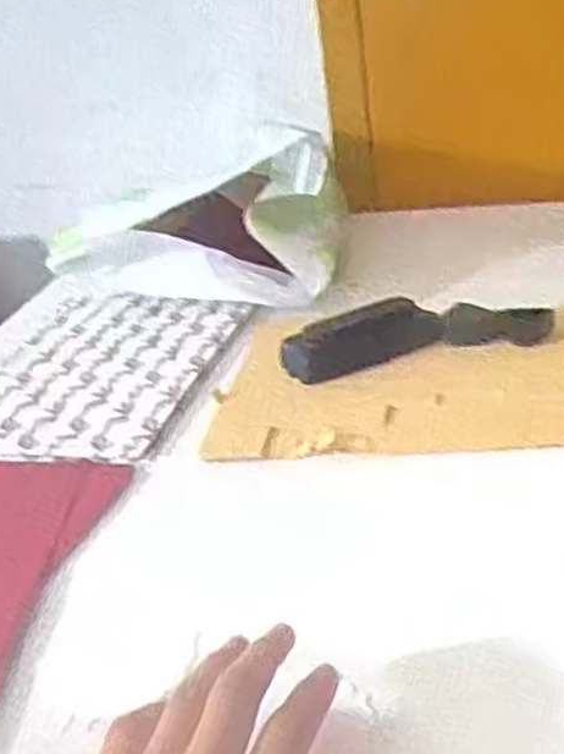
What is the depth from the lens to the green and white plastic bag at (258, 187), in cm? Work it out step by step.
Opposite edges: (55, 236), (338, 263)
Physical span across the line of sight: about 24.0 cm
Span in the image = sqrt((338 - 55)^2 + (263 - 236)^2) = 284 px
Focal length: about 890 px
Depth = focal length * physical span / span in the image = 890 * 24.0 / 284 = 75.2 cm
